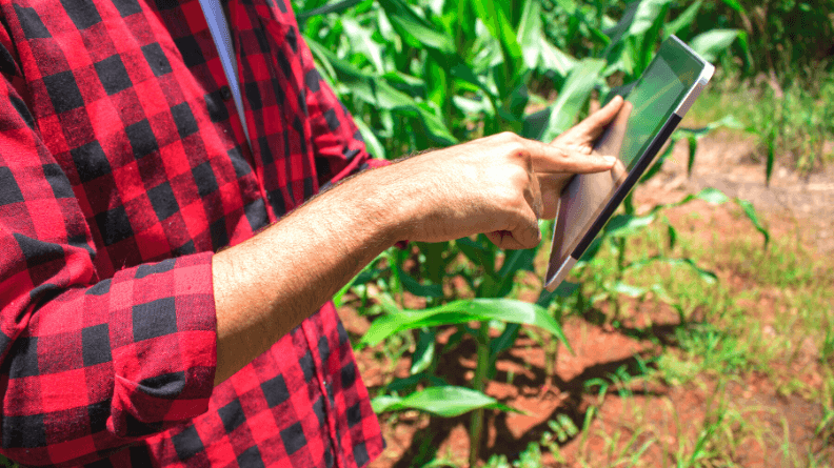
the tablet computer len: 9.1 in
the tablet computer camera range: 20.3 in
